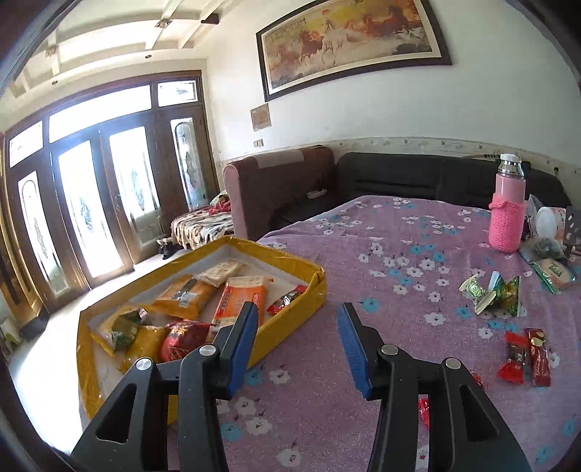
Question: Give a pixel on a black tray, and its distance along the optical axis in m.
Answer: No black tray in this image.

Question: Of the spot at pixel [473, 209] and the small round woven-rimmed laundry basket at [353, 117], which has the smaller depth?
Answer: Small round woven-rimmed laundry basket not found.

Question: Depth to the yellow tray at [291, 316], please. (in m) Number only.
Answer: 0.23

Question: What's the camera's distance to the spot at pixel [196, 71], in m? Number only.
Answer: 2.40

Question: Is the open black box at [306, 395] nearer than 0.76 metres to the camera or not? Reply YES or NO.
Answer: Not found.

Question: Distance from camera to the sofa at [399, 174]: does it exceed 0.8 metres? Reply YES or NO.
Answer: YES.

